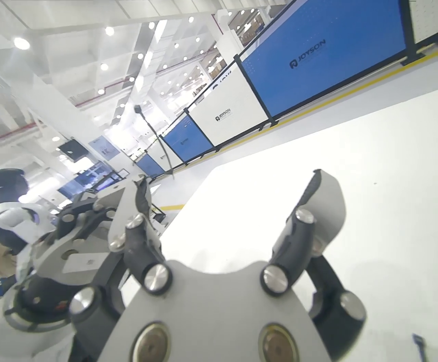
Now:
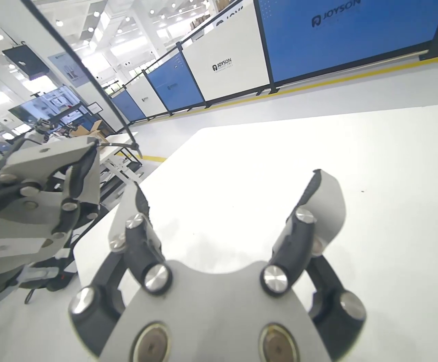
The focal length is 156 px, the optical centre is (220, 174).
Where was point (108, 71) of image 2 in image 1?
[132, 142]
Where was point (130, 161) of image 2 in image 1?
[155, 214]
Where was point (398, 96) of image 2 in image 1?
[396, 99]
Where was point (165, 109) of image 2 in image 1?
[180, 161]
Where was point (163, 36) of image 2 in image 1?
[173, 107]
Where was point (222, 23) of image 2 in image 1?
[217, 86]
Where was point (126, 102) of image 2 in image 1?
[148, 163]
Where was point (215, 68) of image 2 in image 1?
[217, 119]
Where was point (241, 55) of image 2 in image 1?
[237, 104]
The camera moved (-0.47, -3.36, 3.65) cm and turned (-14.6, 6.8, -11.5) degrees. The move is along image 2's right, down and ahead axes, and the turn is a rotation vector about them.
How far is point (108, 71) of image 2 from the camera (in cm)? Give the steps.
Same point in image 1: (132, 142)
Lens distortion: small
Corrected for the turn = (132, 142) rotated by (14.6, -6.8, 11.5) degrees = (108, 69)
Shift in y = 69 - 71 = -2 px, too small to triangulate
Depth by eye: about 463.7 cm
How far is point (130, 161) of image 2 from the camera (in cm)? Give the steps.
Same point in image 1: (155, 214)
Lens distortion: small
Corrected for the turn = (155, 214) rotated by (14.6, -6.8, 11.5) degrees = (131, 159)
Shift in y = 159 - 161 = -2 px, too small to triangulate
Depth by eye: about 215.0 cm
